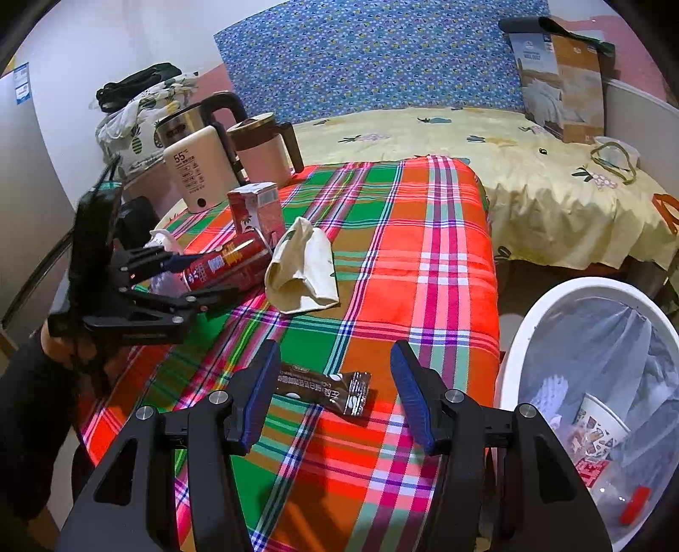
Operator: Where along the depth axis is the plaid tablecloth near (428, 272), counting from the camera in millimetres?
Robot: 211 millimeters
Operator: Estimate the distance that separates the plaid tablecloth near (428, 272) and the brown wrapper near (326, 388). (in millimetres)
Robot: 129 millimeters
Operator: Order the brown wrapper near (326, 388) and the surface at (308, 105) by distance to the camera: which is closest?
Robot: The brown wrapper near (326, 388)
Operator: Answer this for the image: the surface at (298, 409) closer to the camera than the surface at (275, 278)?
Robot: Yes
